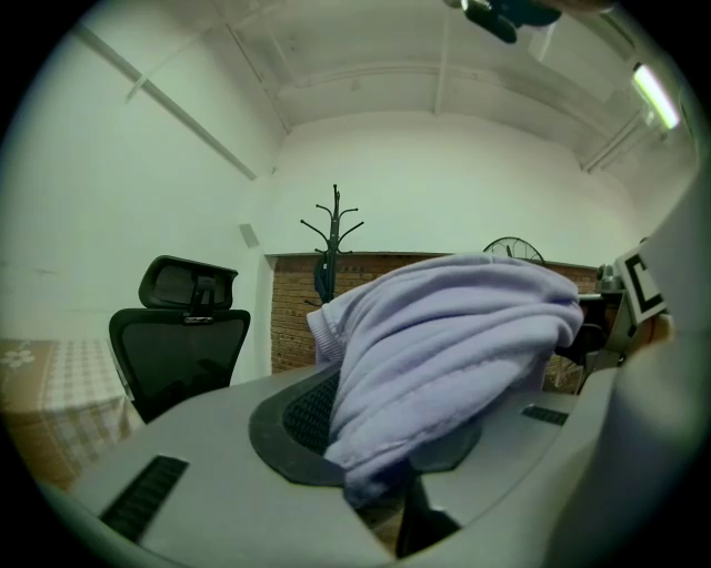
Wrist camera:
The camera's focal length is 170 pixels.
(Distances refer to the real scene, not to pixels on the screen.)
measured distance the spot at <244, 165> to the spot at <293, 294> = 1.25 m.
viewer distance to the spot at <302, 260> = 1.48 m.
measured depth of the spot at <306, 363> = 1.35 m.
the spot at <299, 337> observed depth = 1.39 m.
